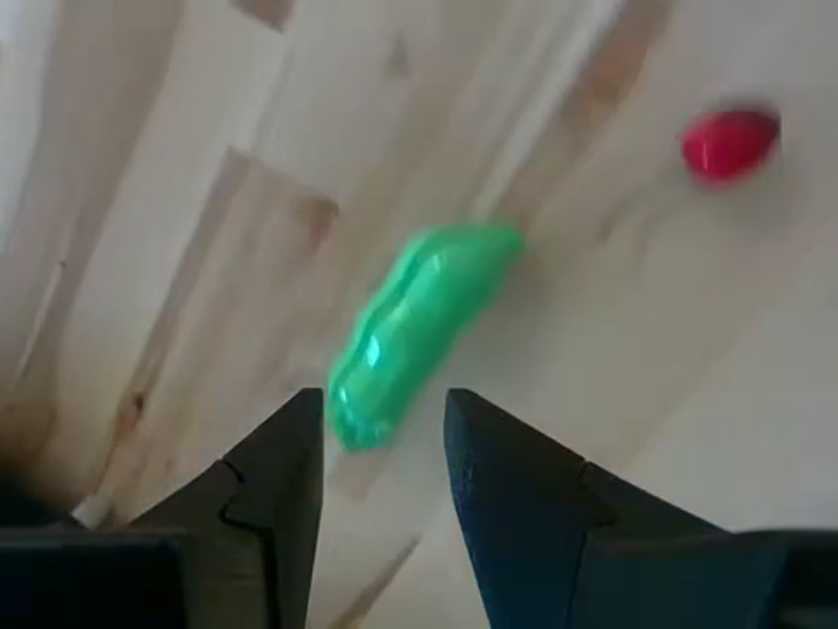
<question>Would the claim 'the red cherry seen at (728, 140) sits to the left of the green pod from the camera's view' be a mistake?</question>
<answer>yes</answer>
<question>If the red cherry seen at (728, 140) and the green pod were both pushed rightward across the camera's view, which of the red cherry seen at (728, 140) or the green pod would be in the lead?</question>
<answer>the red cherry</answer>
